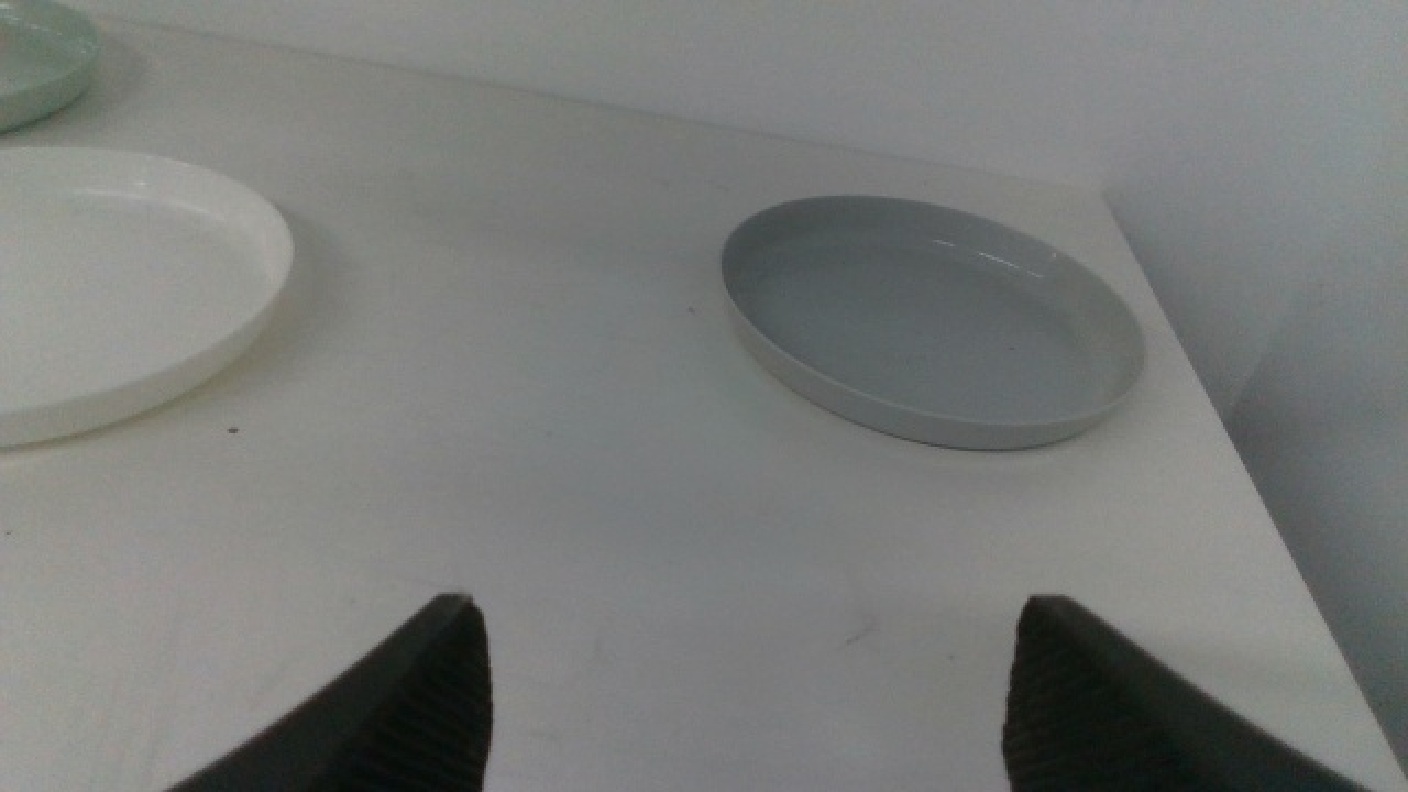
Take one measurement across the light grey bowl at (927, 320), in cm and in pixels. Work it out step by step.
True span ≈ 17.9 cm
Edges: (724, 272), (1136, 375)
Apparent span = √((1136 − 724)² + (375 − 272)²) = 425 px
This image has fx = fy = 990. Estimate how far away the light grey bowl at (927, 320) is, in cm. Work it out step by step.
Depth = focal length × true span / apparent span = 990 × 17.9 / 425 = 41.7 cm
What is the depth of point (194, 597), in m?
0.273
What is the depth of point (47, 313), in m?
0.366
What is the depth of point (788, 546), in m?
0.321
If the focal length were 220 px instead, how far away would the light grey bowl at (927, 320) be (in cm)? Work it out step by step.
Depth = focal length × true span / apparent span = 220 × 17.9 / 425 = 9.3 cm
